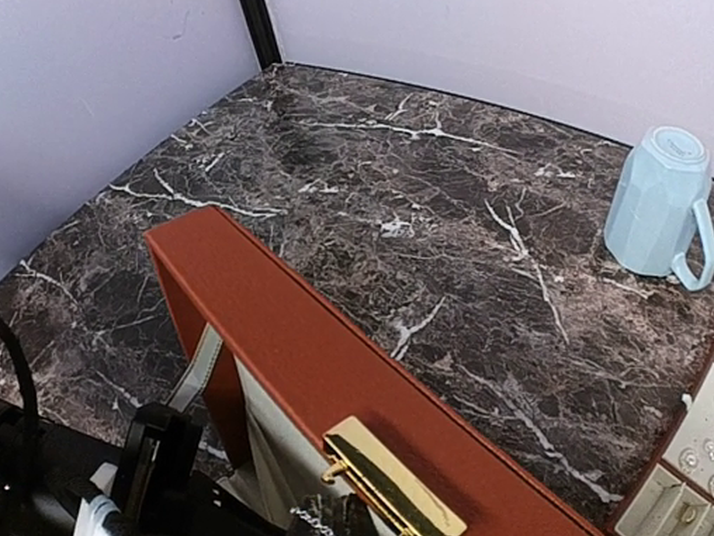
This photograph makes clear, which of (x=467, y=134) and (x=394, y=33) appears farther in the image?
(x=394, y=33)

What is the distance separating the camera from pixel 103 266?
19.08 inches

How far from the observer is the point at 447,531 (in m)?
0.073

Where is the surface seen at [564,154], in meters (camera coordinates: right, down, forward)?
(0.229, -0.124, 0.488)

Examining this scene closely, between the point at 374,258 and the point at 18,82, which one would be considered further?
the point at 18,82

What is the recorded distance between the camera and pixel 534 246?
0.410 m

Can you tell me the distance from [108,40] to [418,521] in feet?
2.302

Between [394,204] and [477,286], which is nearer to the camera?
[477,286]

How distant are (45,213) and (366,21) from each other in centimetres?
53.4

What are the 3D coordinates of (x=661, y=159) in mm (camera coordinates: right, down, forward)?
(228, -80, 305)

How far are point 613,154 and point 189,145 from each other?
0.539 m

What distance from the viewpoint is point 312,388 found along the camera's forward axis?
0.099 metres

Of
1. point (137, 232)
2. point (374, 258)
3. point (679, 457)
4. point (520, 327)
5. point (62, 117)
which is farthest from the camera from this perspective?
point (62, 117)

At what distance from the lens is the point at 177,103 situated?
69.9 cm

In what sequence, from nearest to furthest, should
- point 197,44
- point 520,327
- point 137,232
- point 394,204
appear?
point 520,327, point 394,204, point 137,232, point 197,44

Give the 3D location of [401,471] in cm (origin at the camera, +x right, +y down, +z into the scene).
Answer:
(0.8, 3.8, 8.4)

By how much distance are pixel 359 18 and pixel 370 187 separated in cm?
31.0

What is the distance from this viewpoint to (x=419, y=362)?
355 mm

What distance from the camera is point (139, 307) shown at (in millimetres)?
435

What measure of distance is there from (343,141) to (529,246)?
0.261 meters

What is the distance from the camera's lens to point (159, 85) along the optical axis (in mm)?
659

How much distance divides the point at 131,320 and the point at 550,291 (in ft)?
1.246

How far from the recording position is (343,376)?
4.05 inches
